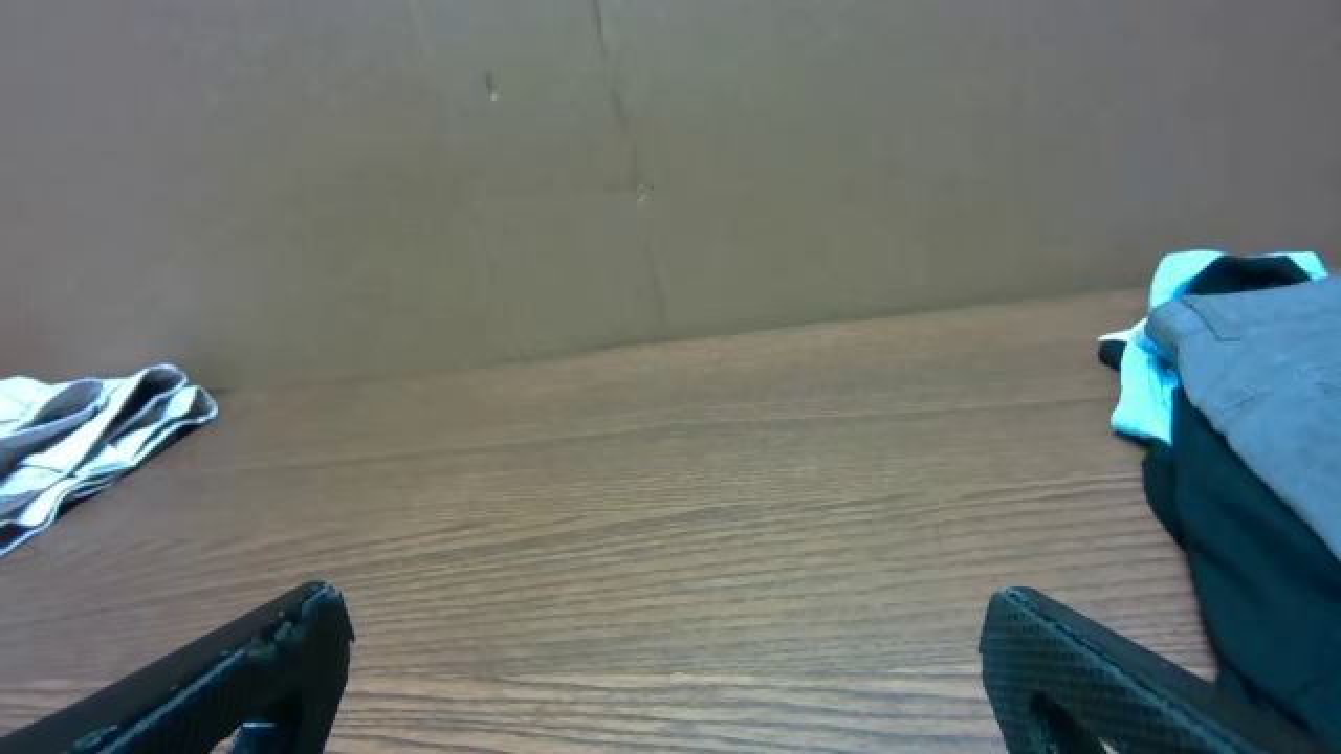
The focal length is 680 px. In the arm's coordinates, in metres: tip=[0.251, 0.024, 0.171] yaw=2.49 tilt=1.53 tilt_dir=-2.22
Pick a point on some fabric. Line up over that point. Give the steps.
Fabric: at (1264, 566)
Where the gripper would land: below the picture
Gap right in the picture ~ 0.217 m
Gap up in the picture ~ 0.141 m
Picture right, in the arm's axes = (cos(yaw), sin(yaw)) = (cos(2.49), sin(2.49)) = (-0.795, 0.606)
Picture up, in the arm's axes = (-sin(yaw), cos(yaw)) = (-0.606, -0.795)
Move = gap right * picture right + gap up * picture up = 0.217 * (-0.795, 0.606) + 0.141 * (-0.606, -0.795) = (-0.258, 0.019) m
New position = tip + move = (0.251, 0.024) + (-0.258, 0.019) = (-0.007, 0.043) m
Length of the move = sqrt((-0.258)**2 + 0.019**2) = 0.259 m
Lined up to begin with (within 0.02 m)? 0.259 >= 0.02, so no
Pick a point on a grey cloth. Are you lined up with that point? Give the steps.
Grey cloth: at (1249, 344)
Where the gripper would land: below the picture
Gap right in the picture ~ 0.302 m
Gap up in the picture ~ 0.272 m
Picture right, in the arm's axes = (cos(yaw), sin(yaw)) = (cos(2.49), sin(2.49)) = (-0.795, 0.606)
Picture up, in the arm's axes = (-sin(yaw), cos(yaw)) = (-0.606, -0.795)
Move = gap right * picture right + gap up * picture up = 0.302 * (-0.795, 0.606) + 0.272 * (-0.606, -0.795) = (-0.405, -0.033) m
New position = tip + move = (0.251, 0.024) + (-0.405, -0.033) = (-0.154, -0.009) m
Length of the move = sqrt((-0.405)**2 + (-0.033)**2) = 0.406 m
Lined up (within 0.02 m)? 0.406 >= 0.02, so no
